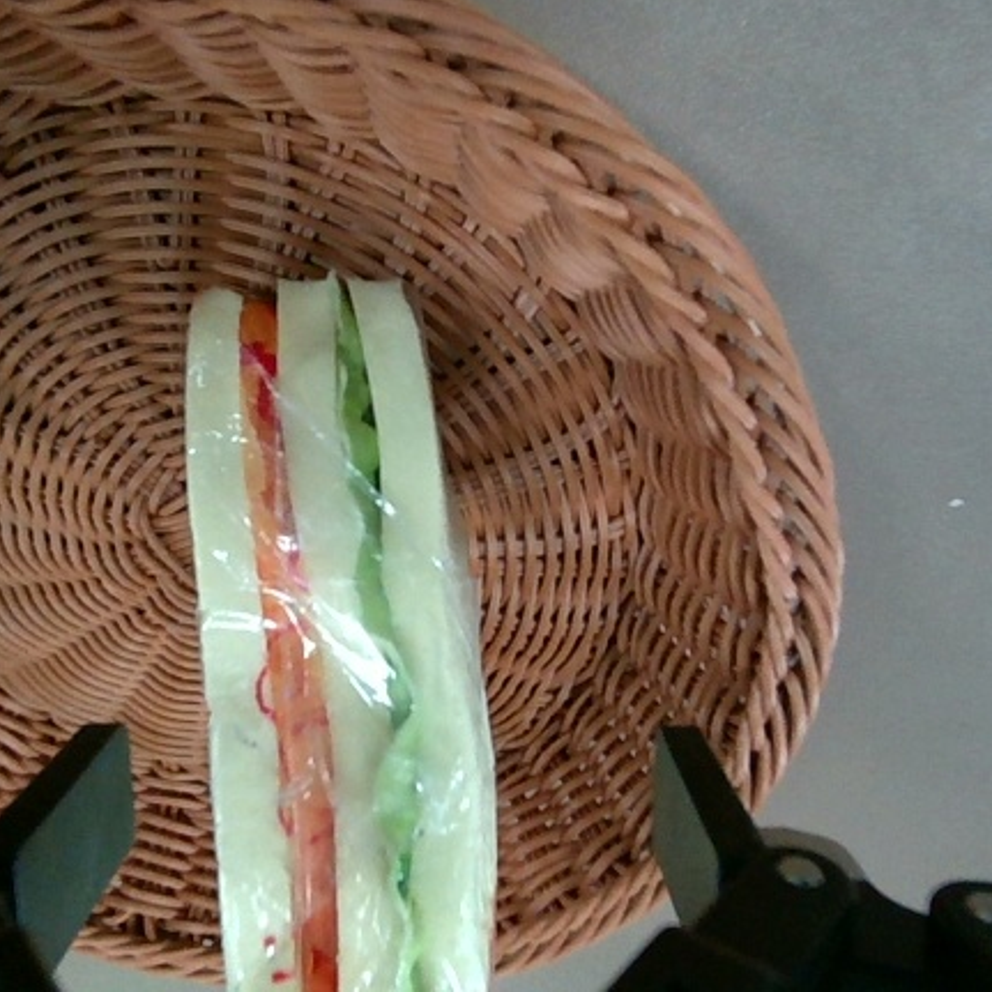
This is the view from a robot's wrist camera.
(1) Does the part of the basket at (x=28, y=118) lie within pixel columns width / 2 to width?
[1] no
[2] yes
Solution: 1
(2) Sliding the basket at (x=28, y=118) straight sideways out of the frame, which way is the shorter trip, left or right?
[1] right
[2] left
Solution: 2
